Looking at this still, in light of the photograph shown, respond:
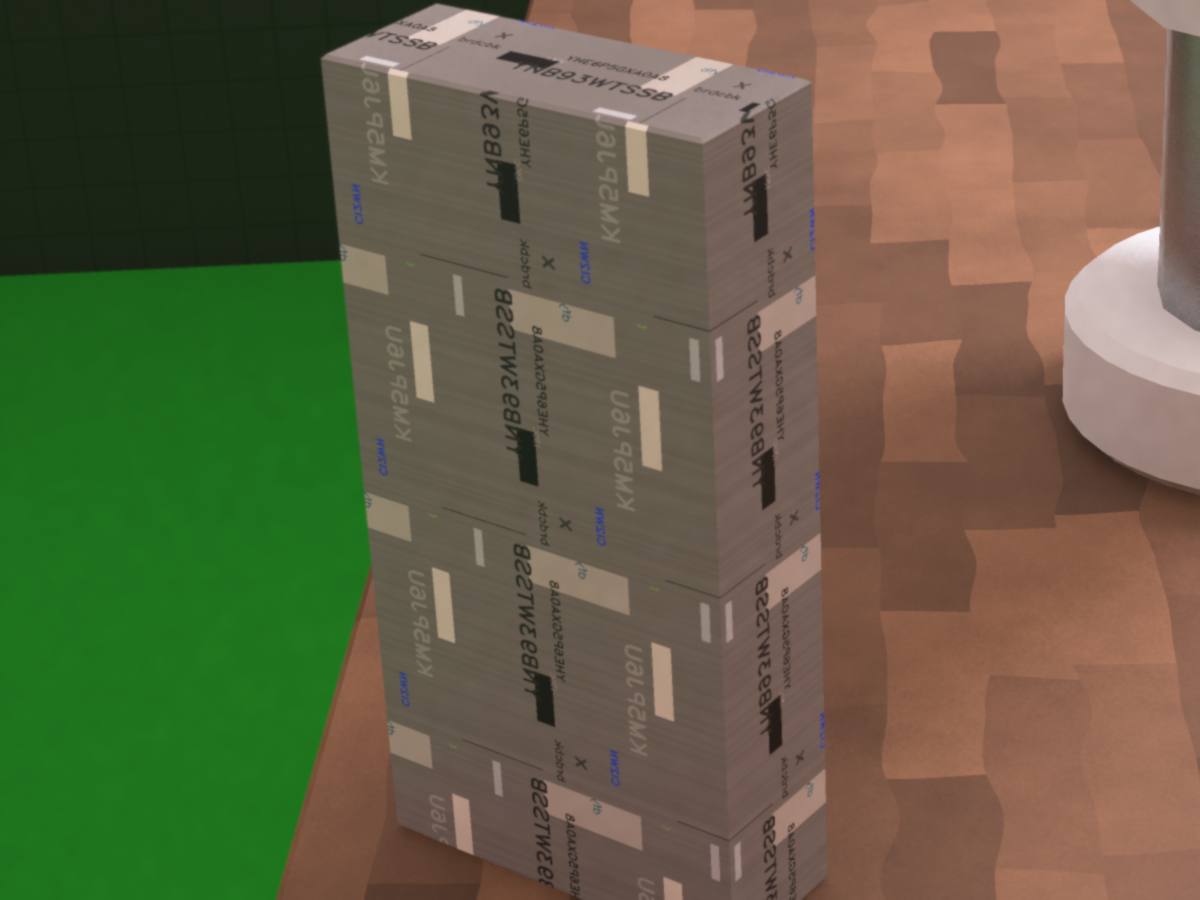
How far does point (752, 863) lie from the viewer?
60.4cm

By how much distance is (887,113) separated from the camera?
3.369 feet

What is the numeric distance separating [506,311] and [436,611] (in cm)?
7.9

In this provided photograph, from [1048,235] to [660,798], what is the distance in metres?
0.377

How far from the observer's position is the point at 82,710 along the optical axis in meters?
2.502

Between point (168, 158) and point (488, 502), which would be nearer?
point (488, 502)

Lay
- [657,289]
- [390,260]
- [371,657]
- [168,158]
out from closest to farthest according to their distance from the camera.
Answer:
[657,289]
[390,260]
[371,657]
[168,158]

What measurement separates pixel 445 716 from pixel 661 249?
138 mm

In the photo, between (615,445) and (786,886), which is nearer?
(615,445)

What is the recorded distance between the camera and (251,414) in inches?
117.51

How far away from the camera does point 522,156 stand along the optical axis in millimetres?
552

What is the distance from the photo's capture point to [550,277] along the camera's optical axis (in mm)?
561

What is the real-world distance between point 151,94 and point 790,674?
271.7 cm

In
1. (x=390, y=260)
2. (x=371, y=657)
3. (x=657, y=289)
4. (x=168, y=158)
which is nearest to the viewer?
(x=657, y=289)

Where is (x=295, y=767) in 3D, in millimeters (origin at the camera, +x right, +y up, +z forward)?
(-247, -258, 2408)

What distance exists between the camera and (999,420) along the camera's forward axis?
81.7 cm

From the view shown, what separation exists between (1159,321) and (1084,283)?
0.101 ft

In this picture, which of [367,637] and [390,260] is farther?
[367,637]

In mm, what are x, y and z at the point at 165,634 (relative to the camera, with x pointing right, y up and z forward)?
(-382, -162, 2607)

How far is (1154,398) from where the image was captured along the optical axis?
766 mm

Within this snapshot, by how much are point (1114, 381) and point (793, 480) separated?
0.724ft

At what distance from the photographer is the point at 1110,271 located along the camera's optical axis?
81.7 centimetres

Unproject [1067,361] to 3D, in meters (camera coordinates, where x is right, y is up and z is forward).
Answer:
(0.127, 0.024, 0.804)
